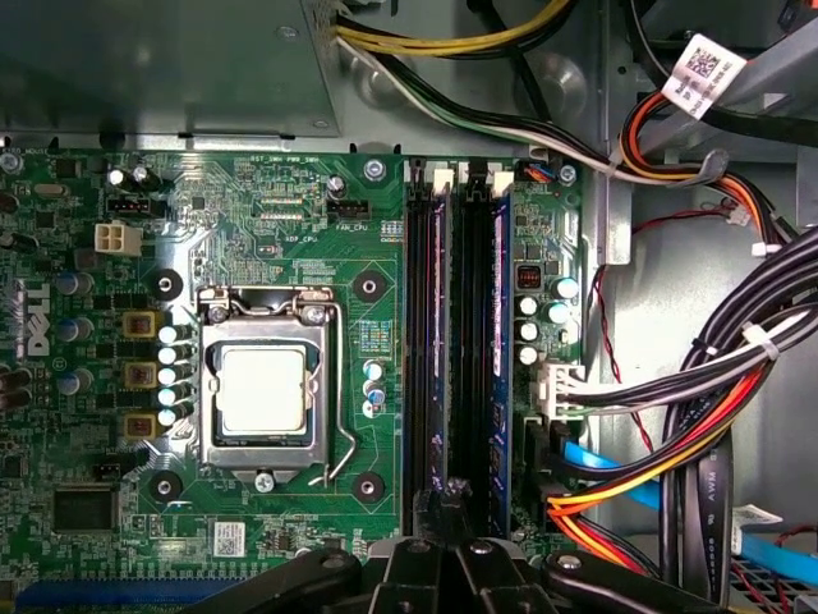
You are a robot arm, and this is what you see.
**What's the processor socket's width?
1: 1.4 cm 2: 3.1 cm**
2

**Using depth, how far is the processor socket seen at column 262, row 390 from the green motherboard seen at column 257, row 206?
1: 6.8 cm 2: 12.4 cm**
1

